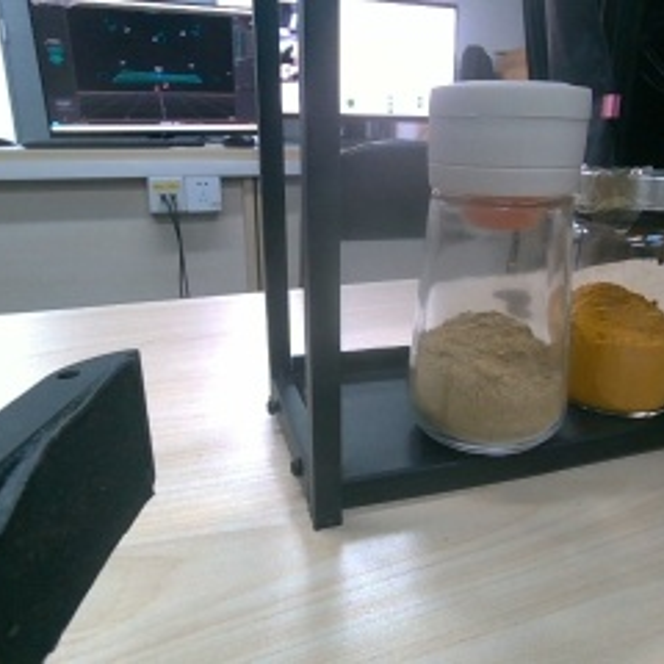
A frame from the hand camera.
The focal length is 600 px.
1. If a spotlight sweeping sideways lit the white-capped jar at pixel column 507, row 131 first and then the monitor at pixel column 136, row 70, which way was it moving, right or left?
left
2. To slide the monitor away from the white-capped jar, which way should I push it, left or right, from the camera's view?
left
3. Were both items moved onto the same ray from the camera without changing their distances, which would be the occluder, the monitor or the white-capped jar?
the white-capped jar
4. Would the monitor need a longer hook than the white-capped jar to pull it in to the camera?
yes
